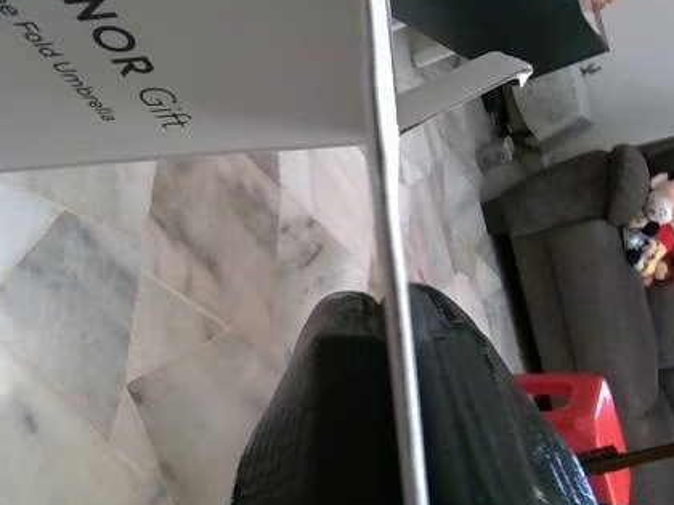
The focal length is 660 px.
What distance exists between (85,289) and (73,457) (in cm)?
21.1

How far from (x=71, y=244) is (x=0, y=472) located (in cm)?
28.8

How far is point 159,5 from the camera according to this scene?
0.100 m

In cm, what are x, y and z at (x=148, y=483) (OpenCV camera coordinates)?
(-25.0, 30.8, 85.3)

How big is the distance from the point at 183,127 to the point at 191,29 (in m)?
0.027

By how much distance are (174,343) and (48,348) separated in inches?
7.96

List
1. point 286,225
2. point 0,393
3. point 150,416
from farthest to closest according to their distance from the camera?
point 286,225 > point 150,416 > point 0,393

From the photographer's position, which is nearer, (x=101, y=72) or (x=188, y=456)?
(x=101, y=72)

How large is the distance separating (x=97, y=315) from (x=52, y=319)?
0.065 m

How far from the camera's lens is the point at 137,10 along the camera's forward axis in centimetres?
10.1

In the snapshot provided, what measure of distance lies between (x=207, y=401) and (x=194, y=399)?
0.027m

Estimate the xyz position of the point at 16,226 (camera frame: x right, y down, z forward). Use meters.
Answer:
(-0.386, -0.030, 0.779)

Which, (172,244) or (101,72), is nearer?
(101,72)

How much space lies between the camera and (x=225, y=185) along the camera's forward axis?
1.132 metres

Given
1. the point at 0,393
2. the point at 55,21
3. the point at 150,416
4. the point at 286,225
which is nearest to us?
the point at 55,21

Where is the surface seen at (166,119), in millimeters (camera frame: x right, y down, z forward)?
(-33, -26, 126)

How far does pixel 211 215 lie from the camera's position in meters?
1.081

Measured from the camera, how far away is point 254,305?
1.129 metres

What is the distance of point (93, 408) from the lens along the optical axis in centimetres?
81.2

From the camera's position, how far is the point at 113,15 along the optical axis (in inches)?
4.03

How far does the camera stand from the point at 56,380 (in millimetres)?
778

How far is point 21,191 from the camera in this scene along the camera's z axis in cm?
79.6
